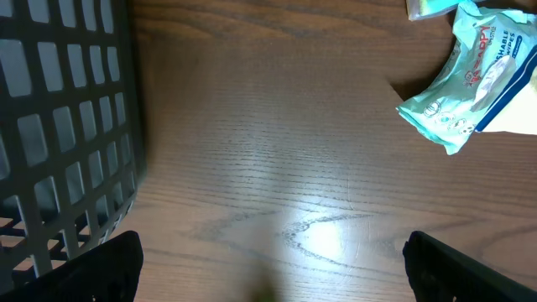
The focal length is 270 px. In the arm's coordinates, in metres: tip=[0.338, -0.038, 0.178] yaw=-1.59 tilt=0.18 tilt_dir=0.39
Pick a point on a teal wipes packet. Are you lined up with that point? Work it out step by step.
Teal wipes packet: at (495, 33)
Going straight down, the gripper lands at: (283, 130)
Error right in the picture ≈ 0.154 m
Error up in the picture ≈ 0.087 m
Picture right, in the arm's axes = (cos(yaw), sin(yaw)) = (cos(-1.59), sin(-1.59)) = (-0.019, -1.000)
Picture up, in the arm's axes = (-sin(yaw), cos(yaw)) = (1.000, -0.019)
Move = error right × picture right + error up × picture up = 0.154 × (-0.019, -1.000) + 0.087 × (1.000, -0.019) = (0.084, -0.156) m
Target = tip + move = (0.338, -0.038) + (0.084, -0.156) = (0.422, -0.194) m
Distance to move = √(0.084² + (-0.156)²) = 0.177 m
Lined up (within 0.02 m)? 0.177 ≥ 0.02, so no
